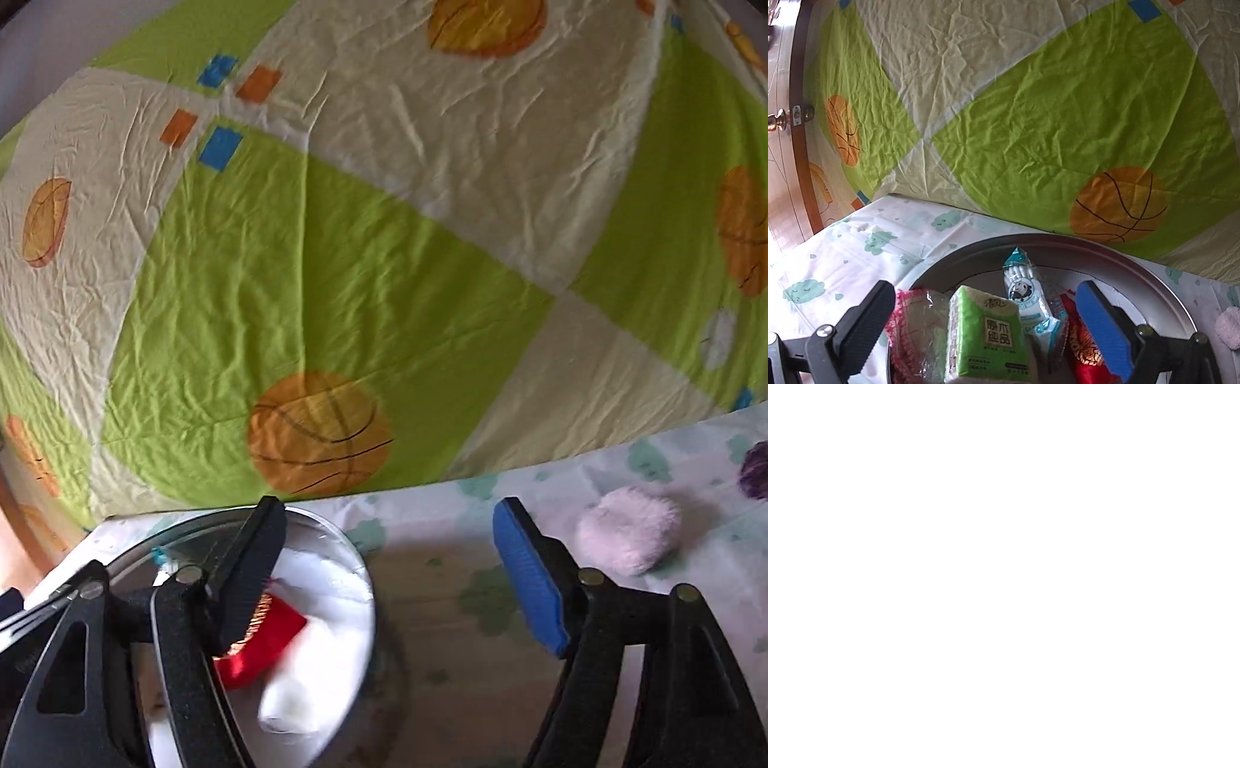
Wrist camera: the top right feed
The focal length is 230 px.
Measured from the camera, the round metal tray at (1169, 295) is 171 mm away.
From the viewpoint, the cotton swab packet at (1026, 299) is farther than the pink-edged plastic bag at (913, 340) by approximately 63 mm.
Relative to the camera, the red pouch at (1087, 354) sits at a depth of 133 mm.
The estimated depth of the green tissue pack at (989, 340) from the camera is 114 mm.
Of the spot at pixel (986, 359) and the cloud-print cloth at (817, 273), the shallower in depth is the spot at pixel (986, 359).
